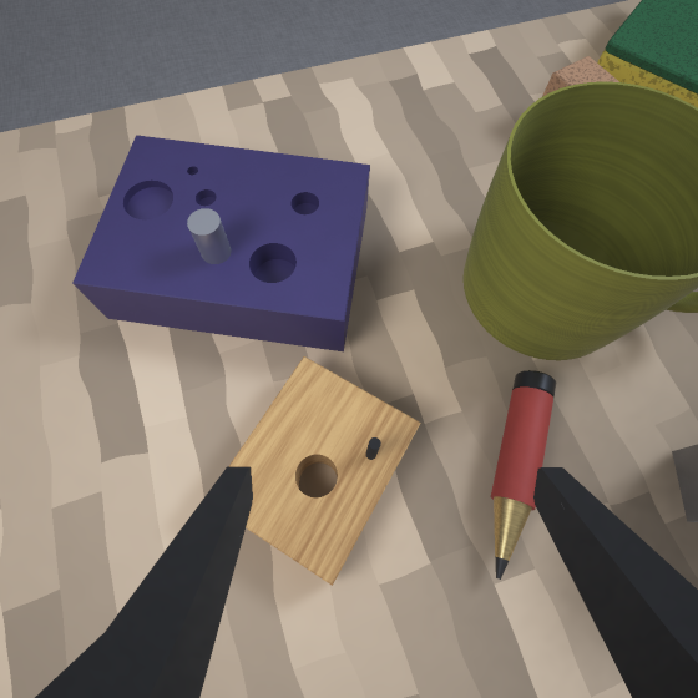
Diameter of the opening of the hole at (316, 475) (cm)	1.7 centimetres
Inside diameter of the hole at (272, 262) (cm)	2.1 centimetres
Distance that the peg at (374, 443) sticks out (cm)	2.3 centimetres
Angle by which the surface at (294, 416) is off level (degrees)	0 deg
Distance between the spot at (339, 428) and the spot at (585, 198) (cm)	17.7 centimetres
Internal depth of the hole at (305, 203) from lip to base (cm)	0.8 centimetres
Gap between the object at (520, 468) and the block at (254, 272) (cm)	8.2 centimetres
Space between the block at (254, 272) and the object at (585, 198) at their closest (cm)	5.4 centimetres
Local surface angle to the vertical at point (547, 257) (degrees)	0 deg
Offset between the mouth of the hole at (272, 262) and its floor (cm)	1.3 centimetres
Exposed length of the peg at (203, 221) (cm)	2.2 centimetres
